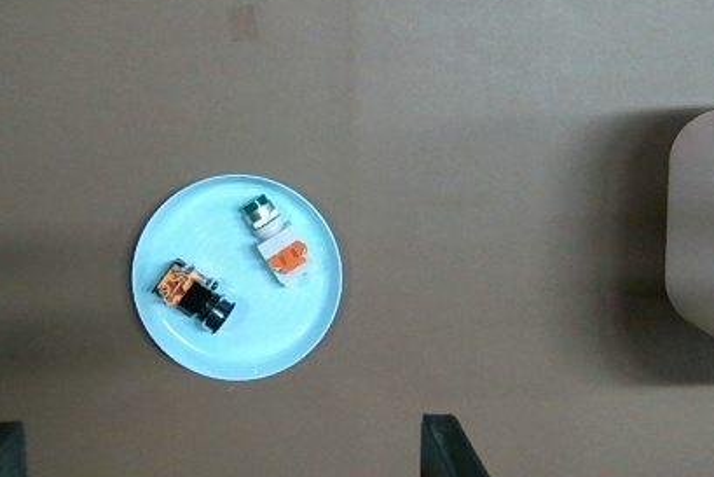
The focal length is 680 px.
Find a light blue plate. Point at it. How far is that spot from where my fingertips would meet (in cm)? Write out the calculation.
Where the fingertips would meet: at (230, 433), depth ≈ 16.4 cm
Light blue plate: at (274, 325), depth ≈ 61.2 cm
Forward = object depth - fingertip depth = 61.2 - 16.4 = 44.8 cm
Right of the fingertips ≈ 1.2 cm
Down from the fingertips ≈ 7.2 cm
Total distance = √(forward² + right² + down²) = √(44.8² + 1.2² + 7.2²) = 45.4 cm
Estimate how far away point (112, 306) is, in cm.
61.0
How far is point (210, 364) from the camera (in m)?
0.608
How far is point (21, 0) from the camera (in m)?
0.583
